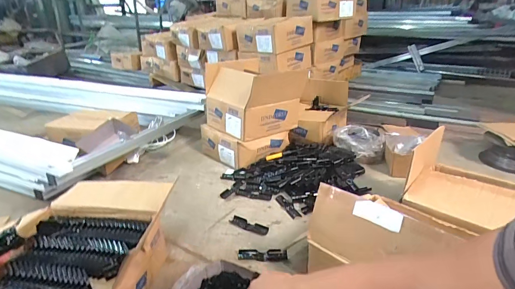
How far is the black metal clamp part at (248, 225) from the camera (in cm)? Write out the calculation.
Edge pixels: (231, 219), (267, 232)
Actual span ≈ 11.8 cm
Span in pixels = √((267 − 231)² + (232 − 219)²) = 38 px
Focal length ≈ 330 px
Depth = focal length × actual span / span in pixels = 330 × 11.8 / 38 = 102.5 cm
